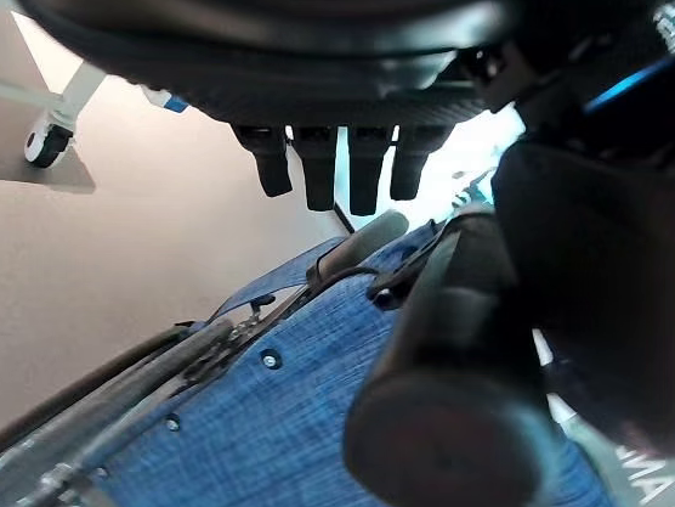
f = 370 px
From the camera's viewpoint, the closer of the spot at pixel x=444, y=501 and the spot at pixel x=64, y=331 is the spot at pixel x=444, y=501.
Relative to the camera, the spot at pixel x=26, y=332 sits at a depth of 52.0 cm.
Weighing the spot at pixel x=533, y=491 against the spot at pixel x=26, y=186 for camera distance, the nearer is the spot at pixel x=533, y=491.
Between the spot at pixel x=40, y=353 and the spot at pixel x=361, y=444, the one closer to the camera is the spot at pixel x=361, y=444.
